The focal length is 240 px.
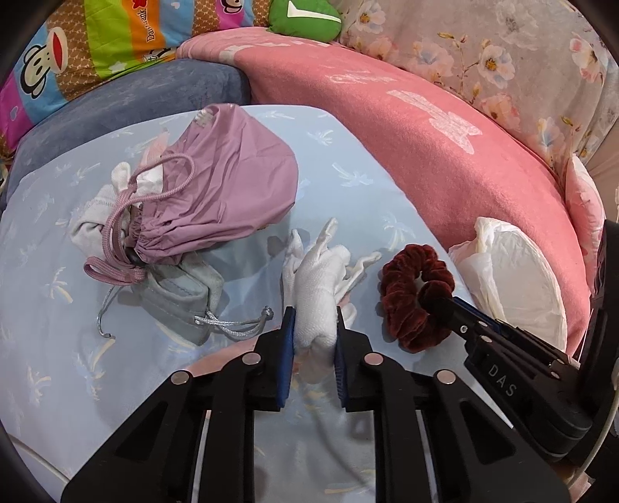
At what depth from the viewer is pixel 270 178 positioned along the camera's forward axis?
159mm

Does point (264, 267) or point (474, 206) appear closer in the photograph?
point (264, 267)

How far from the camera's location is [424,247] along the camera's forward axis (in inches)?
7.56

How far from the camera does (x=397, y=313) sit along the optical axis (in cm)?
15.9

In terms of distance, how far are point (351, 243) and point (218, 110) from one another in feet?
0.511

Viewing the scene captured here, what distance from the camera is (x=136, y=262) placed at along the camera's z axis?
0.110 m

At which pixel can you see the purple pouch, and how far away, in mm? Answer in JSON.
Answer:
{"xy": [224, 189], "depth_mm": 147}

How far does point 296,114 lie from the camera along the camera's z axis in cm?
34.0

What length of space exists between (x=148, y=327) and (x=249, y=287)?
0.084 meters

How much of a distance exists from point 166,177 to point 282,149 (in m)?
0.093

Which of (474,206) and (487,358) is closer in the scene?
(487,358)

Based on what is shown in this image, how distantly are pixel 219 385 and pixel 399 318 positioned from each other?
0.433 ft

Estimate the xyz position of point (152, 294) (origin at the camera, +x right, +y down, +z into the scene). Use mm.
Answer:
(-99, 25, 119)

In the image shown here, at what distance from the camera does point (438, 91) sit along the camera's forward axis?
0.621m

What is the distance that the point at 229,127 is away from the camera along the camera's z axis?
5.77 inches

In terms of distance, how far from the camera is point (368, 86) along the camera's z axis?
0.387 meters

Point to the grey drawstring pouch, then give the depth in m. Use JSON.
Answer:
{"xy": [182, 298], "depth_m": 0.117}

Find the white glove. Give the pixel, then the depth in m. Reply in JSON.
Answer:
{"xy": [315, 287], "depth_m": 0.113}

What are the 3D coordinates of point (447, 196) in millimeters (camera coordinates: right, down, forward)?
(233, -99, 364)

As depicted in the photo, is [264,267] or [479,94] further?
[479,94]
